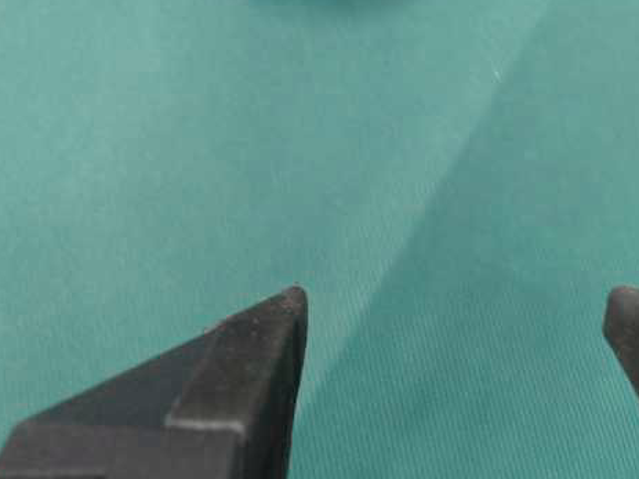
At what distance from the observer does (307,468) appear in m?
0.209

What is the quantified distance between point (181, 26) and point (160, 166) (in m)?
0.040

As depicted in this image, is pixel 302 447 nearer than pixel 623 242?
Yes

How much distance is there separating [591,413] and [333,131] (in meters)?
0.099

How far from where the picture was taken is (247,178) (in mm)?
230

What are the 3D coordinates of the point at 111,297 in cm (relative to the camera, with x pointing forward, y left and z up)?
(21.2, 5.0, -1.4)

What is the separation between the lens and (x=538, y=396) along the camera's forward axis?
22.8cm

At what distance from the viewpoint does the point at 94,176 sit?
22.1 cm

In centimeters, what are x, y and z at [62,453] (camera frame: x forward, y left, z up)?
(8.3, 2.4, -2.0)

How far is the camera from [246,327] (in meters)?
0.128

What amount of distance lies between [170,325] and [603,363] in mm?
113

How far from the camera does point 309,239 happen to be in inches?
8.98

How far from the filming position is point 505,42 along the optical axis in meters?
0.260

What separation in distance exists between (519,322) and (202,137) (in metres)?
0.095

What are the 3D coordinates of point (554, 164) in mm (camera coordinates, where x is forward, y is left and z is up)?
(251, -65, 20)

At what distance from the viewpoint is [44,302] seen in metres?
0.208

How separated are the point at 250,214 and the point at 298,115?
0.103 ft

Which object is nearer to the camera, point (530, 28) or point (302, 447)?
point (302, 447)

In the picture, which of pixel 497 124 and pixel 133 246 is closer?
pixel 133 246

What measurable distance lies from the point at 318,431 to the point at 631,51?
0.147 meters

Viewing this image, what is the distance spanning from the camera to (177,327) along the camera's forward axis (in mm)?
213
